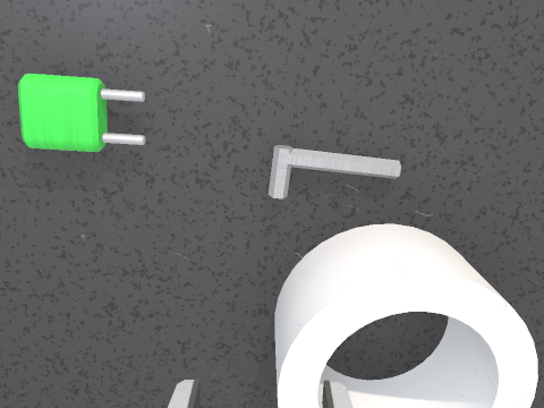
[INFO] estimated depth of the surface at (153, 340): 8.9 inches
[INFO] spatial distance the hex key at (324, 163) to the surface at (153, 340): 5.1 inches
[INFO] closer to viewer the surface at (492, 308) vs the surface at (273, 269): the surface at (492, 308)
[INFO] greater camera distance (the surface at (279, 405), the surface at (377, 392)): the surface at (377, 392)
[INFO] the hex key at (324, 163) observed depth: 7.3 inches
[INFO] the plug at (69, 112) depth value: 6.7 inches
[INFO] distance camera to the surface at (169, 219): 8.0 inches
